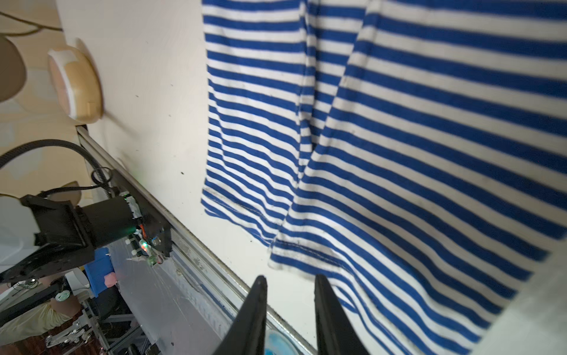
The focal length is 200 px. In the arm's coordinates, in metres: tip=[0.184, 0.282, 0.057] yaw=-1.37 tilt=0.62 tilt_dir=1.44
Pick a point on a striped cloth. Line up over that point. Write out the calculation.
Striped cloth: at (388, 112)
Where the gripper would land: (326, 237)
Gap right in the image ≈ 0.028 m
Gap up in the image ≈ 0.074 m
Image right, in the arm's axes = (cos(yaw), sin(yaw)) = (cos(-1.37), sin(-1.37)) = (0.199, -0.980)
Image up, in the arm's axes = (-sin(yaw), cos(yaw)) = (0.980, 0.199)
Move = gap right * image right + gap up * image up = 0.028 * (0.199, -0.980) + 0.074 * (0.980, 0.199) = (0.078, -0.013) m
New position = tip + move = (0.184, 0.282) + (0.078, -0.013) = (0.262, 0.269) m
Distance to move = sqrt(0.078^2 + (-0.013)^2) = 0.079 m
Lined up to begin with (within 0.02 m)? 0.079 >= 0.02, so no
